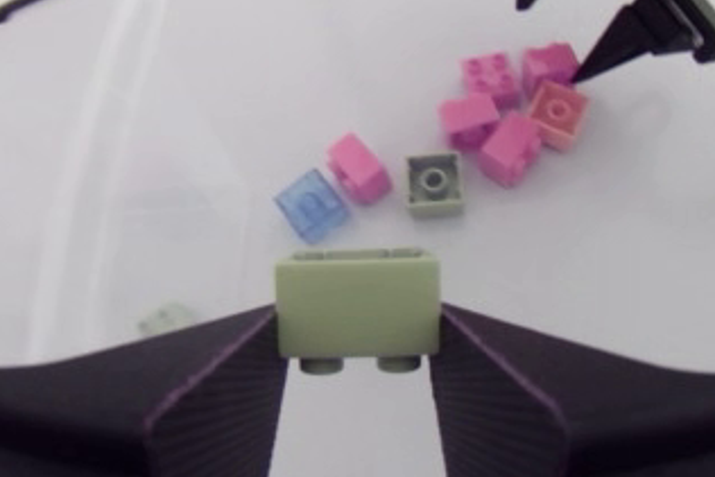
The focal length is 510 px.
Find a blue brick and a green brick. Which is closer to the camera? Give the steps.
Blue brick: at (311, 202), depth ≈ 29.6 cm
Green brick: at (356, 295), depth ≈ 9.4 cm
Compare the depths: 9.4 < 29.6
Closer: green brick
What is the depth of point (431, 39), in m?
0.351
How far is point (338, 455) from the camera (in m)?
0.252
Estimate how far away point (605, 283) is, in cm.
25.7
